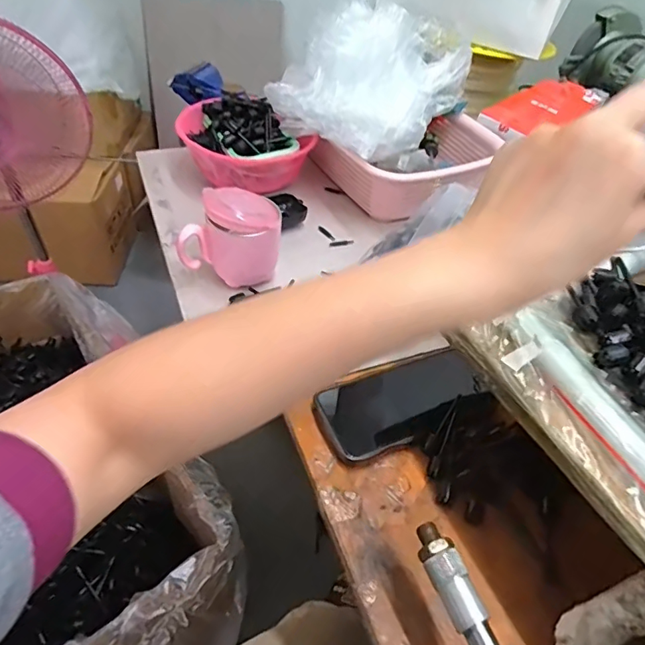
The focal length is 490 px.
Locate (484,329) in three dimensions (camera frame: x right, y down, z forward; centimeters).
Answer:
(11.4, 0.5, 34.5)

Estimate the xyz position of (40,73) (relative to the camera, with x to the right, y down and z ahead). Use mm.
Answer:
(-541, -477, 941)

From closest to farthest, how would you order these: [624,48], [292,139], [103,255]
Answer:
[292,139] → [624,48] → [103,255]

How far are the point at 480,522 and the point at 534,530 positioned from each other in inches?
1.65

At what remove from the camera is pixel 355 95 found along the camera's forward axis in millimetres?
583

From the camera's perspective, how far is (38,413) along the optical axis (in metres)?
0.220

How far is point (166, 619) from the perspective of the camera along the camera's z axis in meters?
0.560

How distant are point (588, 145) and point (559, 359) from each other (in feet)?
0.509

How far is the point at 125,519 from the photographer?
0.849 meters

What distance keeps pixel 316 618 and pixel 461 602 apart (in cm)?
34.1

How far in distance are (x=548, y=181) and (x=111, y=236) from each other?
1485 mm

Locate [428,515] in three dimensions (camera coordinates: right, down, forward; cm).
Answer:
(8.5, 15.6, 39.4)

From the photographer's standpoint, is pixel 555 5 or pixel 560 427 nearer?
pixel 560 427

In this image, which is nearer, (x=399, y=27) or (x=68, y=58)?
(x=399, y=27)

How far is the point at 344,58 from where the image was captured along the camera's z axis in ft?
1.907

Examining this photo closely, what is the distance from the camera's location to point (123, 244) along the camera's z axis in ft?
5.185

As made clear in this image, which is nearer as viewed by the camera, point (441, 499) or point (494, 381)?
point (494, 381)

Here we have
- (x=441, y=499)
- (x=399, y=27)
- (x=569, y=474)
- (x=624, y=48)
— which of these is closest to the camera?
(x=569, y=474)

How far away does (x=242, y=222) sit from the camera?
1.639 ft

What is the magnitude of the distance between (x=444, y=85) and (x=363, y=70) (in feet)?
0.476

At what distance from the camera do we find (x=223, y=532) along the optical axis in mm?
620

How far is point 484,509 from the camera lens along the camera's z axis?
39.8 centimetres

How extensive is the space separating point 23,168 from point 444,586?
0.948 meters
